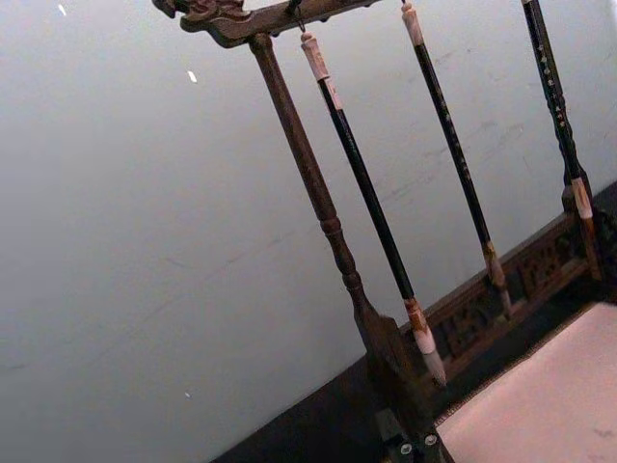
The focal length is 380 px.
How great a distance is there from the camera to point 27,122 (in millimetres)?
297

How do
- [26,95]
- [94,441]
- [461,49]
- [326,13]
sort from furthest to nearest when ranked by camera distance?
[461,49], [94,441], [26,95], [326,13]

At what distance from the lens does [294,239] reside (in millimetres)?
393

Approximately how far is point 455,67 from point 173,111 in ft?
1.008

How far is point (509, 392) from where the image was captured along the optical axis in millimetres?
254

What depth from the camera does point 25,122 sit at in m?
0.296

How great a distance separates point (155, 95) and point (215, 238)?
0.449 ft

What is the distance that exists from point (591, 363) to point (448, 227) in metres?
0.232

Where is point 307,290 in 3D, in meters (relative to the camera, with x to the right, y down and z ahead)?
(-0.003, 0.070, 0.408)

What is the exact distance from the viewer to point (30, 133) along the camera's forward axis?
29.8cm

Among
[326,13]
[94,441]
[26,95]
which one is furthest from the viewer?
[94,441]

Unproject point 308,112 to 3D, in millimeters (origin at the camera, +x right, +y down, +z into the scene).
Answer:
(-1, -112, 374)

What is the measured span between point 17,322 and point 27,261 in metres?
0.054

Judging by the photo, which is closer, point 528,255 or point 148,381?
point 528,255

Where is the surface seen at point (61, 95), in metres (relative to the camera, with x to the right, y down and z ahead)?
(-0.199, -0.104, 0.300)

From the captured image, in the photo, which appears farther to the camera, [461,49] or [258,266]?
[461,49]

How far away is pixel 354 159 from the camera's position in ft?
0.700

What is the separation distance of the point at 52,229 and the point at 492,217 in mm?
475

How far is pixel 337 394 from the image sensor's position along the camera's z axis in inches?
13.16

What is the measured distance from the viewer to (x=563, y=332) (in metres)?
0.272

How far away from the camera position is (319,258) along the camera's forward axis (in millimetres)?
407

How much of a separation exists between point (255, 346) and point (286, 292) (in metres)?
0.065

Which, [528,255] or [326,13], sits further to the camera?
[528,255]
